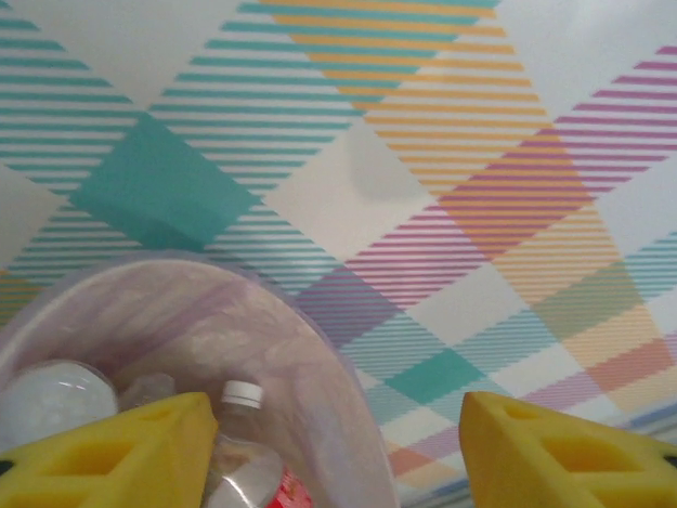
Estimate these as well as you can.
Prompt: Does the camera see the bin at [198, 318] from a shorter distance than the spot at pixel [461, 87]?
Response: no

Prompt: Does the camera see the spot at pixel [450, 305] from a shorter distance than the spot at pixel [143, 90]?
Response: no

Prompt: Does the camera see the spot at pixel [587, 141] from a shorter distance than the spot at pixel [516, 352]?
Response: yes

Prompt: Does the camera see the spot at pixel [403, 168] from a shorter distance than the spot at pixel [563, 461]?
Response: no

